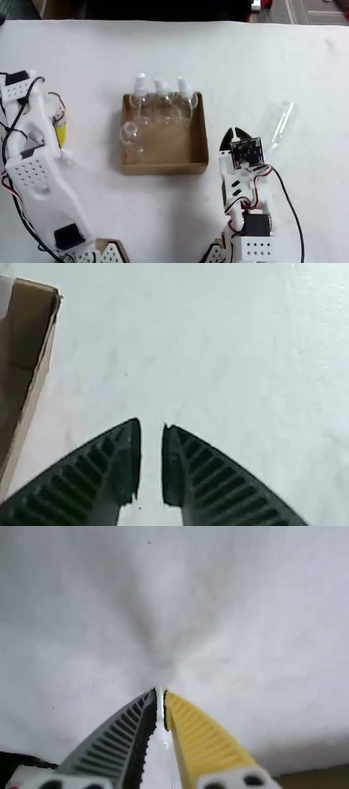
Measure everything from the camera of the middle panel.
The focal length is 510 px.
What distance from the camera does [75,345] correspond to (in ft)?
0.91

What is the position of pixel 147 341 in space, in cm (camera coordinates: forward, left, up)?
(29.2, 1.6, 3.0)

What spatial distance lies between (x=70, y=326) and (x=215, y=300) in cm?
10.0

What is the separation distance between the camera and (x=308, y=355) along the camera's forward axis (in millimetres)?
319

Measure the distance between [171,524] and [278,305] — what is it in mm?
182

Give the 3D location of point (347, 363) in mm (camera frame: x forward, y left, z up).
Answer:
(323, -108, 19)

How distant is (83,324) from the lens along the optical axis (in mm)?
289

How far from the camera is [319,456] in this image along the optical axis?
0.27 m

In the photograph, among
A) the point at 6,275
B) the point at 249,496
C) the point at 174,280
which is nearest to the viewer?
the point at 249,496

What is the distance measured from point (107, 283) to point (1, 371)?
11.7 centimetres

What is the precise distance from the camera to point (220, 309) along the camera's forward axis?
32.8 centimetres

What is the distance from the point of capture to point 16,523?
0.318 feet

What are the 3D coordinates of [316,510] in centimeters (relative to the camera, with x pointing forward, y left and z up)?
(24.5, -6.6, -5.4)

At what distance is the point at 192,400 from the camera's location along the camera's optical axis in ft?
0.89

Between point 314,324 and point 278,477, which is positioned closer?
point 278,477

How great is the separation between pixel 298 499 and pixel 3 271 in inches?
6.51

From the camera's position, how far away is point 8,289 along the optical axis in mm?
182

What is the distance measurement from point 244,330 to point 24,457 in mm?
158

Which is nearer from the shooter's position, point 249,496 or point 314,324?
point 249,496

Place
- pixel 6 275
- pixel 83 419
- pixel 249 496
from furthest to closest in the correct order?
pixel 83 419, pixel 6 275, pixel 249 496

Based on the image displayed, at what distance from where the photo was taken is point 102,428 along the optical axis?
246 mm

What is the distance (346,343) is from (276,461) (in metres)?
0.12

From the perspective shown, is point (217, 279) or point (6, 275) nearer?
point (6, 275)
